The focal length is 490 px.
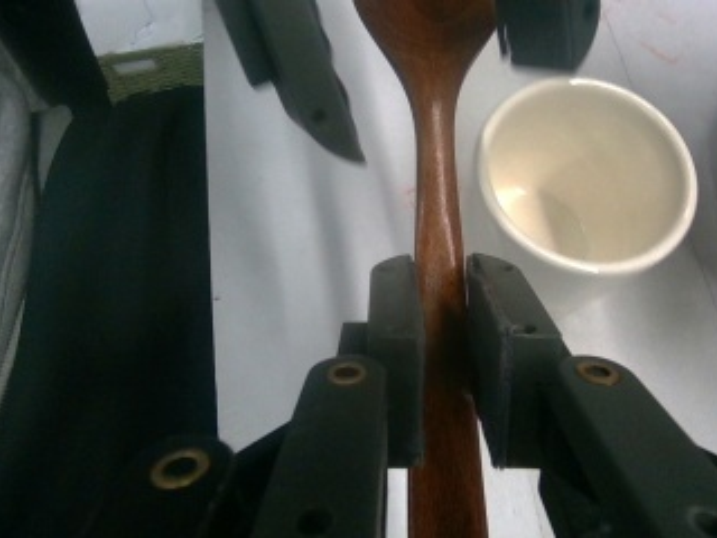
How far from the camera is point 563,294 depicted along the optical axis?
0.15 m

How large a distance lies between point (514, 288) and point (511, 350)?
0.02m

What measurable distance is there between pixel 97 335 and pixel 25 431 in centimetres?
5.4

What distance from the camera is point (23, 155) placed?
29.6 cm

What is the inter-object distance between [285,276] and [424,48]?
0.392 ft

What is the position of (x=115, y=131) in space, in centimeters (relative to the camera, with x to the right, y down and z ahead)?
(-15.8, -9.0, 33.0)

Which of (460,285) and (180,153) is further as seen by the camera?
(180,153)

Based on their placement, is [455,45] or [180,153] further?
[180,153]

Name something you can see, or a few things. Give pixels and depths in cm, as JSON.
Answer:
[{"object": "brown wooden spoon", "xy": [433, 144], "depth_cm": 9.8}]

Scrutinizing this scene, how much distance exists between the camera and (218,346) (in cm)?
19.2

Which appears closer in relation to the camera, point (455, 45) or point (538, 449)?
point (538, 449)

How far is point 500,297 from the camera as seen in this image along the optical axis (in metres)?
0.08

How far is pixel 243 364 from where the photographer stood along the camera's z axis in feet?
0.62

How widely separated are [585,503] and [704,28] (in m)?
0.27

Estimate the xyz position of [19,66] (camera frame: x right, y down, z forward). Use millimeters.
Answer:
(-276, -166, 418)

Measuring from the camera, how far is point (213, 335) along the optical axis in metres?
0.19

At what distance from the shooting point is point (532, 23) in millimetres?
99

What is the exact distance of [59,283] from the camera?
0.28 m
